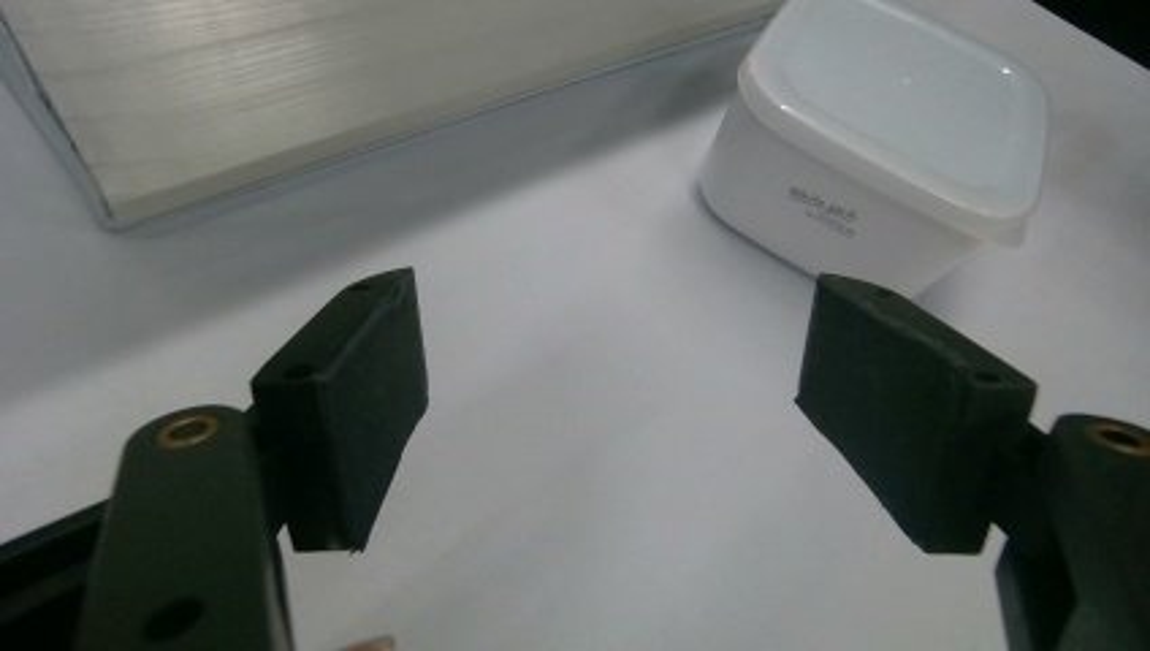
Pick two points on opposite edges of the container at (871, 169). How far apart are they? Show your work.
Physical size ≈ 10.5 cm
Opposite edges: (738, 95), (1033, 205)
Apparent size = √((1033 - 738)² + (205 - 95)²) = 315 px
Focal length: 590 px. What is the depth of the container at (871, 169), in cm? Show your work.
Distance = focal length × physical size / apparent size = 590 × 10.5 / 315 = 19.7 cm
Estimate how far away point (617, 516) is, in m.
0.18
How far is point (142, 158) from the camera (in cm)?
19.6
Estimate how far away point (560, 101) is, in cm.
27.7
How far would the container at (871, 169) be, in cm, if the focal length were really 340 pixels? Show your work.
Distance = focal length × physical size / apparent size = 340 × 10.5 / 315 = 11.3 cm
